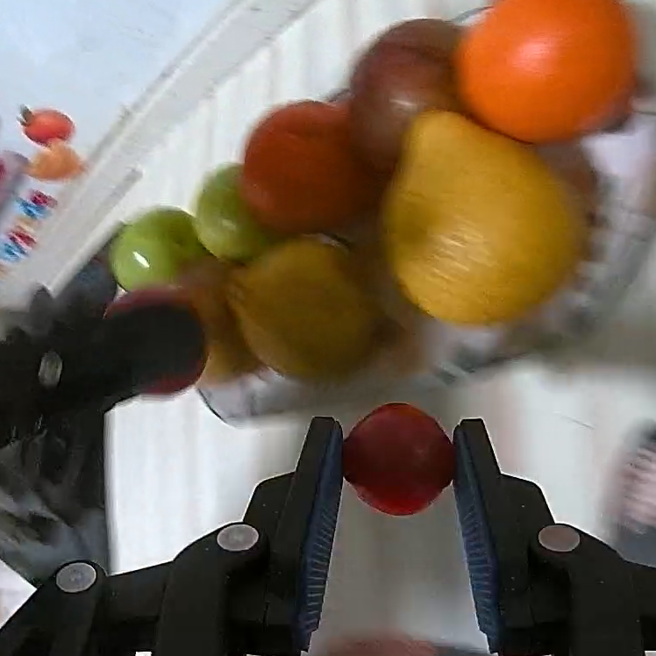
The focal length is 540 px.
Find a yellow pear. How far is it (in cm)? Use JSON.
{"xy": [484, 228], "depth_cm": 14.8}
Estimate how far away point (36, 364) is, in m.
0.091
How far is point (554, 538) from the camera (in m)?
0.073
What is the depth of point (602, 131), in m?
0.182
